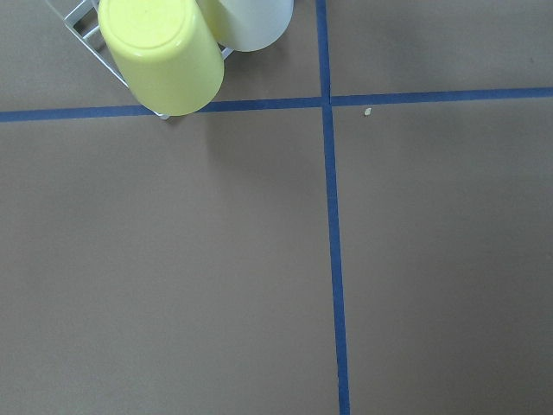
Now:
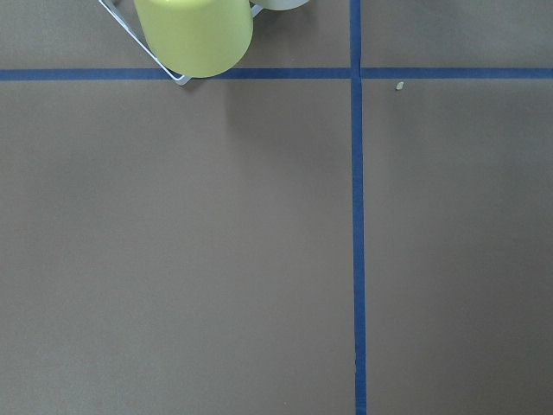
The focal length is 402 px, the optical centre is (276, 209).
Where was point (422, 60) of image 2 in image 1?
[388, 87]
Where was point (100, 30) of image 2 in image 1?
[88, 72]
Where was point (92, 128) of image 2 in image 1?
[83, 162]
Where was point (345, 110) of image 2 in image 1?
[318, 136]
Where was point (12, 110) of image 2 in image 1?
[9, 149]
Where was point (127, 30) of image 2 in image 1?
[112, 72]
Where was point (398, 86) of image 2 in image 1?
[366, 112]
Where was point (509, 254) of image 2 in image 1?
[479, 265]
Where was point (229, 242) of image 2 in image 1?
[214, 264]
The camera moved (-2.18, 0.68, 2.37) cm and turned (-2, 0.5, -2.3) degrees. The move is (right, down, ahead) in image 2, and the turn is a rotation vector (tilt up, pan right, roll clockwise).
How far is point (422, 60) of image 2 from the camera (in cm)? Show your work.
Match in image 1: (388, 87)
Lens distortion: small
With the camera's turn undone = (388, 87) rotated by (2, -0.5, 2.3) degrees = (391, 76)
Parallax in x = 391 - 422 = -31 px
Pixels from centre = 391 - 276 = 115 px
Depth = (focal length * move right - pixels from centre * move ahead) / parallax = (402 * (-2.18) - 115 * 2.37) / (-31) = (-876.36 - 272.55) / (-31) = -1148.91 / (-31) = 37.1 cm
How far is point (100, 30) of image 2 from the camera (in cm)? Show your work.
Match in image 1: (88, 72)
Lens distortion: small
With the camera's turn undone = (88, 72) rotated by (2, -0.5, 2.3) degrees = (87, 48)
Parallax in y = 48 - 30 = 18 px
Pixels from centre = 48 - 209 = -161 px
Depth = (focal length * move down - pixels from centre * move ahead) / parallax = (402 * 0.68 - (-161) * 2.37) / 18 = (273.36 - (-381.57)) / 18 = 654.93 / 18 = 36.4 cm
